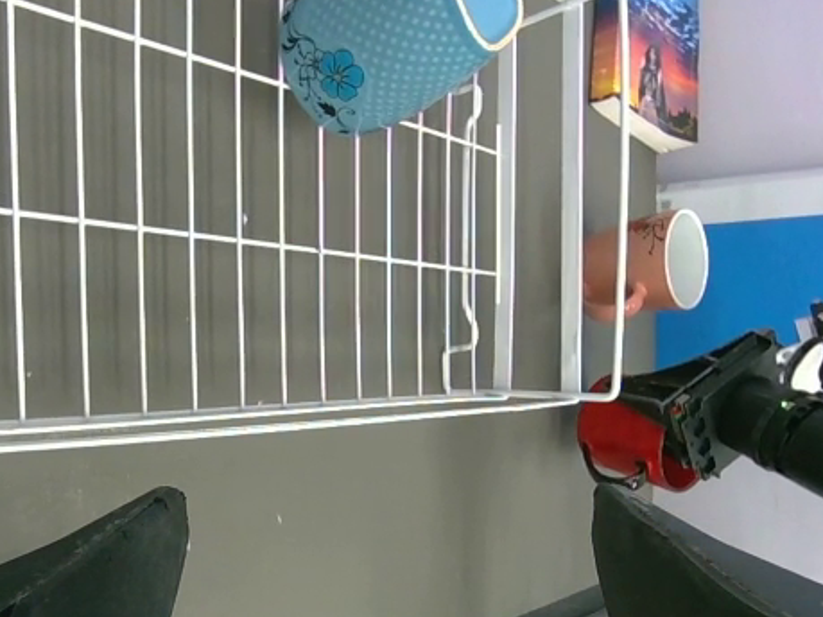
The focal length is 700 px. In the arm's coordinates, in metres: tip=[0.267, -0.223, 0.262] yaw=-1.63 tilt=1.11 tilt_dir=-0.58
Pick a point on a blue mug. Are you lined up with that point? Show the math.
Blue mug: pixel (375, 51)
Going straight down, the gripper lands at: (20, 459)
Gap right in the picture ~ 0.121 m
Gap up in the picture ~ 0.193 m
Picture right, in the arm's axes = (cos(yaw), sin(yaw)) = (cos(-1.63), sin(-1.63)) = (-0.059, -0.998)
Picture up, in the arm's axes = (-sin(yaw), cos(yaw)) = (0.998, -0.059)
Move = gap right * picture right + gap up * picture up = 0.121 * (-0.059, -0.998) + 0.193 * (0.998, -0.059) = (0.185, -0.132) m
Goal = tip + move = (0.267, -0.223) + (0.185, -0.132) = (0.452, -0.355) m
Length of the move = sqrt(0.185**2 + (-0.132)**2) = 0.227 m
Lined up (within 0.02 m)? 0.227 >= 0.02, so no
